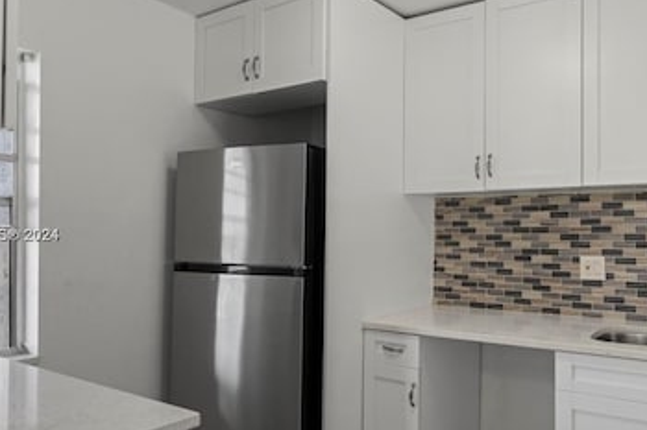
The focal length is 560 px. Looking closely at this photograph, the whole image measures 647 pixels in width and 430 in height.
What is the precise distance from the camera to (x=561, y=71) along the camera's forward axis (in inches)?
91.2

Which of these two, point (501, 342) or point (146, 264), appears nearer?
point (501, 342)

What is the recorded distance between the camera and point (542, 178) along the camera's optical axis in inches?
92.7

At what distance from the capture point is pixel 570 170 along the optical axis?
7.46 ft

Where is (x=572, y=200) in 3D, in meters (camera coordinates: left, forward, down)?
(-1.20, 2.56, -0.07)

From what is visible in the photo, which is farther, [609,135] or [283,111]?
[283,111]

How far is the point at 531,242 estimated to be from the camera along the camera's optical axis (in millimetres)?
2690

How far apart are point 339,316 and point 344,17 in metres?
1.31

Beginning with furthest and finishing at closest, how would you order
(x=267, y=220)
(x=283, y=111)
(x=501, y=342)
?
(x=283, y=111)
(x=267, y=220)
(x=501, y=342)

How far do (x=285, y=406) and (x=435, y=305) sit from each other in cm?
104

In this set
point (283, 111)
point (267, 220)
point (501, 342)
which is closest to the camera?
point (501, 342)

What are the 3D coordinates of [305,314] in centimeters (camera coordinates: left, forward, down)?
(6, 236, 41)

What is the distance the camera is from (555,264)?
2.61m

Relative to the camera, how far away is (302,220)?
2.37 meters

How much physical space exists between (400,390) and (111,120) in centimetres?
176

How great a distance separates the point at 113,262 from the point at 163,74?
3.07ft

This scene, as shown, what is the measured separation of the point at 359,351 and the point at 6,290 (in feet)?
4.84

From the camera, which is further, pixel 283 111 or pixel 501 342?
pixel 283 111

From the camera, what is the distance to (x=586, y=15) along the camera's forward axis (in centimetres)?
224

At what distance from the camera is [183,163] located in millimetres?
2811

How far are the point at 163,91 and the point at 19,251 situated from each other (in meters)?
0.96

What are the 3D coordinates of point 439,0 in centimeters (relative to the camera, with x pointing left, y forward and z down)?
(-56, 265, -101)

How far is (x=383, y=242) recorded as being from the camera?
106 inches
